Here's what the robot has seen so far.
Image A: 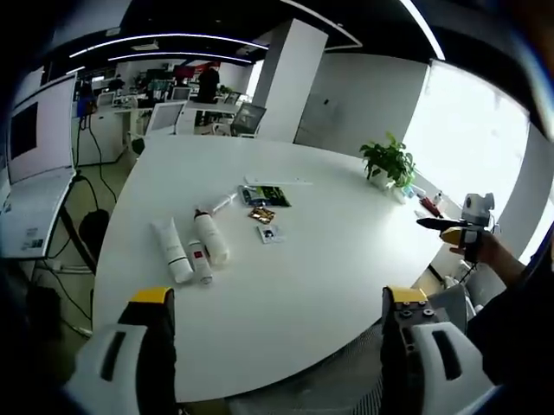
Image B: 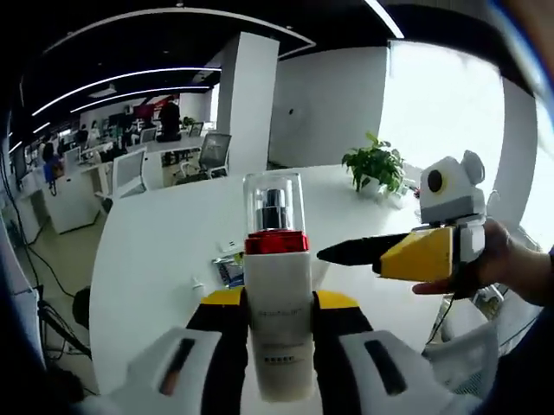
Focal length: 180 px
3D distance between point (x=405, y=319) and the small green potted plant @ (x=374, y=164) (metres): 0.8
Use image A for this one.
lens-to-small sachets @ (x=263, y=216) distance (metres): 0.5
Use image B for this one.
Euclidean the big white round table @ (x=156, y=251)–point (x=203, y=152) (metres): 1.9
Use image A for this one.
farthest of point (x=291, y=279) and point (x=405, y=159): point (x=405, y=159)
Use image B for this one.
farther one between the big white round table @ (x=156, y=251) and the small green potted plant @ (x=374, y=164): small green potted plant
